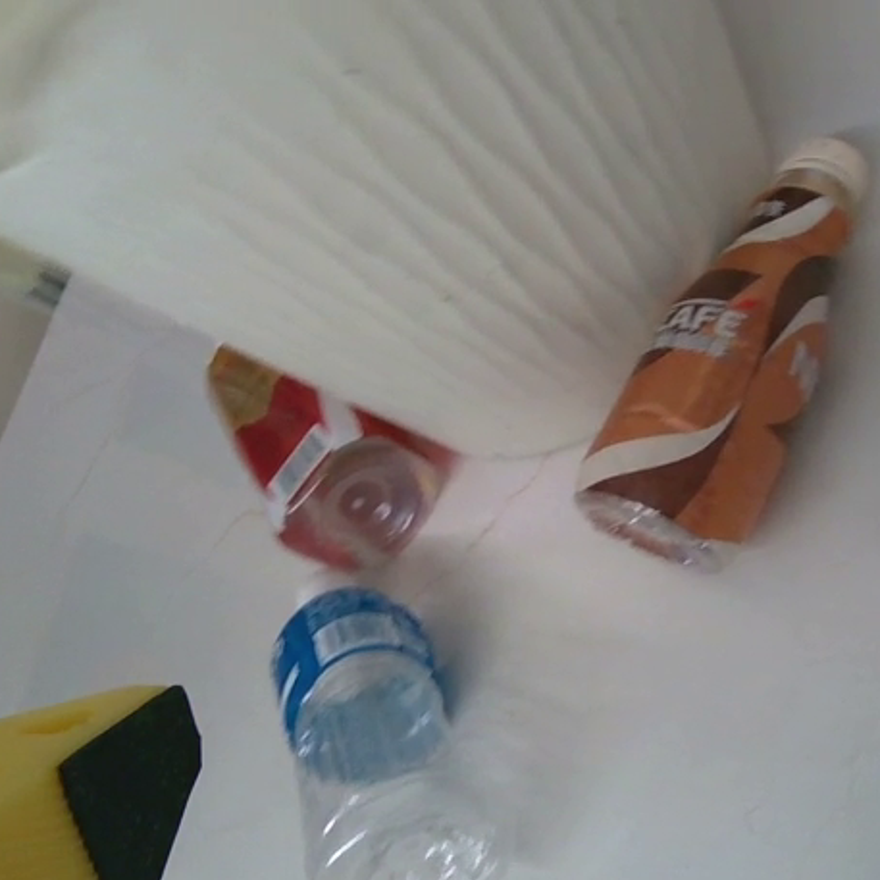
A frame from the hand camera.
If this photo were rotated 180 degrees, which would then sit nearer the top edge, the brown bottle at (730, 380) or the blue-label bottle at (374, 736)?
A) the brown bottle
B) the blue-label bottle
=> B) the blue-label bottle
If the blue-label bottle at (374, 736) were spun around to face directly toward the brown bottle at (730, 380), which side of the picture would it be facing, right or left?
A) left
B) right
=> B) right
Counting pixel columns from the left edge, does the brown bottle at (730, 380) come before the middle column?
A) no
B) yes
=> A) no
